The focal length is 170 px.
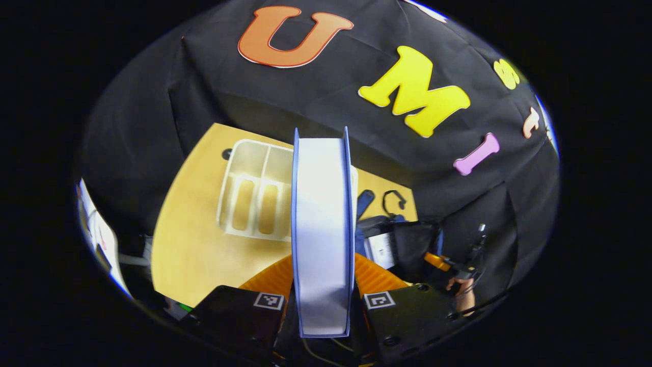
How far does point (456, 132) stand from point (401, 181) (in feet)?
1.353

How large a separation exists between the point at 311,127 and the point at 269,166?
0.233m

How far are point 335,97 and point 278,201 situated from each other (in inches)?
15.77

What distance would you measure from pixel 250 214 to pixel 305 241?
0.369 m

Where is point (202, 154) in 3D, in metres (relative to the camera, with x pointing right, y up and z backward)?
(-0.409, 0.119, -0.414)

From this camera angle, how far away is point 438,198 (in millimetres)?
680

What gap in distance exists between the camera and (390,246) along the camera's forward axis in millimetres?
542

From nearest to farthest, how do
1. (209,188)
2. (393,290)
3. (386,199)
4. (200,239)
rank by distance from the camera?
1. (393,290)
2. (200,239)
3. (209,188)
4. (386,199)

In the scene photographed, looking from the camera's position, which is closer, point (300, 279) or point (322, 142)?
point (300, 279)

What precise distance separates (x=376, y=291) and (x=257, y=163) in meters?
0.420

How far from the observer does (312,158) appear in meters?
0.125

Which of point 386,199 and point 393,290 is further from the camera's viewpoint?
point 386,199

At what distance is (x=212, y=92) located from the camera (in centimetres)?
36.7

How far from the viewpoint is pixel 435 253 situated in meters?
0.355

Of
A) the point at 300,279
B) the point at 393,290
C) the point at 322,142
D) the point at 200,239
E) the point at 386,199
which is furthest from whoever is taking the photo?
the point at 386,199

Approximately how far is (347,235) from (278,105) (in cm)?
51.0

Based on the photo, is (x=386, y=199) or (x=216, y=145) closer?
(x=216, y=145)

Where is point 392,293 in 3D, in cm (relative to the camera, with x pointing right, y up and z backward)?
(3.8, -6.9, -6.6)

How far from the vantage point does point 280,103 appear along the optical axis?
446mm

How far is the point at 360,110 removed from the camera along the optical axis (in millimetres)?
454

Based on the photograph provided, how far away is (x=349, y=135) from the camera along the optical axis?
0.553 m

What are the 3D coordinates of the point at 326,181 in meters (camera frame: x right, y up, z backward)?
(0.001, 0.004, -0.120)

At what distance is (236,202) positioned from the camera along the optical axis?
0.410 metres
